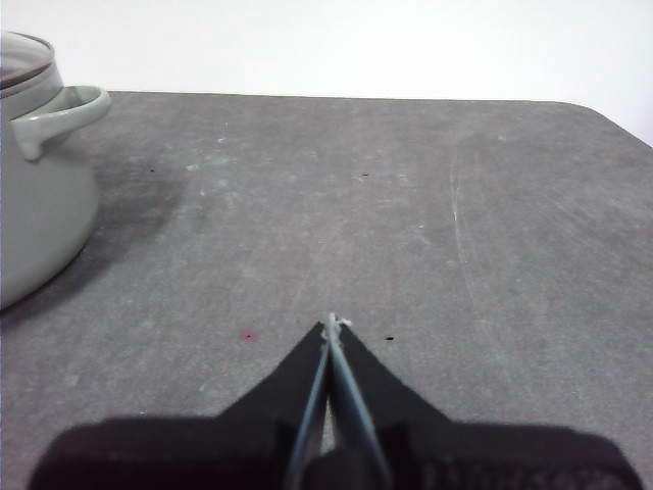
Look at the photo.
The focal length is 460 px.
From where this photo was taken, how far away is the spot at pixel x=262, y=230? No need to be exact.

roughly 396 millimeters

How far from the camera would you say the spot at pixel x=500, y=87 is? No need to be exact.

roughly 706 millimeters

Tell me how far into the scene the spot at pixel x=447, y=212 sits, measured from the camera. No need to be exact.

roughly 429 millimeters

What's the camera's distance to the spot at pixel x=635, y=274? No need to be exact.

roughly 357 millimeters

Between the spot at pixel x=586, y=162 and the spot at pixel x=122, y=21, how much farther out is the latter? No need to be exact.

roughly 122 millimeters

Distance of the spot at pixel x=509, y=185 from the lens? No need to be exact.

roughly 480 millimeters

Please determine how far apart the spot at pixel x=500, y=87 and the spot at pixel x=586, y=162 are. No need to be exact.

roughly 227 millimeters

